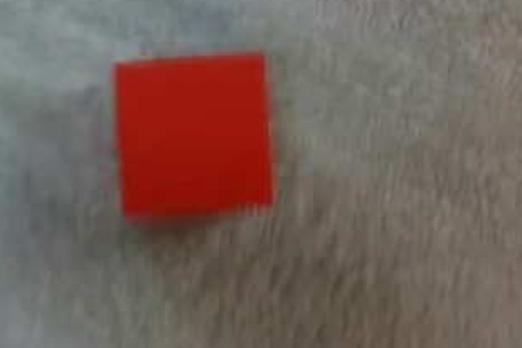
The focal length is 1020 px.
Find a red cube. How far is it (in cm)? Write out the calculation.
Pixel: (194, 131)
Edge pixels: (190, 56), (199, 215)
Size in the image = √((199 − 190)² + (215 − 56)²) = 159 px
True size ≈ 4.2 cm
Distance = focal length × true size ÷ size in the image = 1020 × 4.2 ÷ 159 = 26.9 cm
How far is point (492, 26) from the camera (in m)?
0.30
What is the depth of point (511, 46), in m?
0.30
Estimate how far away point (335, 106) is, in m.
0.30
